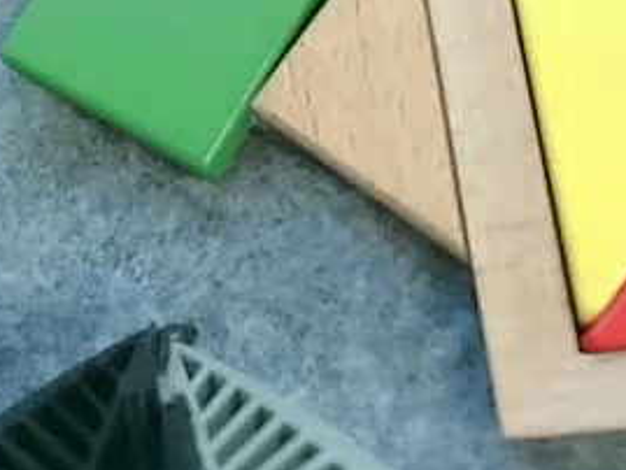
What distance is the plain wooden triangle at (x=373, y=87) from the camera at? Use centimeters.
13.9 cm.
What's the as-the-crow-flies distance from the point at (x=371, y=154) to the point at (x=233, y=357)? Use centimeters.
3.4 cm.
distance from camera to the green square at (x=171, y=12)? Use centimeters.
14.3 cm.
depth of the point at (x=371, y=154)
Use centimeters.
13.8 cm.
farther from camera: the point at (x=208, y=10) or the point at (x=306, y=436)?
The point at (x=208, y=10).
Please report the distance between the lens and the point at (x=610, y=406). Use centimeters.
12.8 cm.
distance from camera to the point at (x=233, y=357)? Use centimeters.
14.6 cm.
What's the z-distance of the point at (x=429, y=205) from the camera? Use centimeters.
13.6 cm.
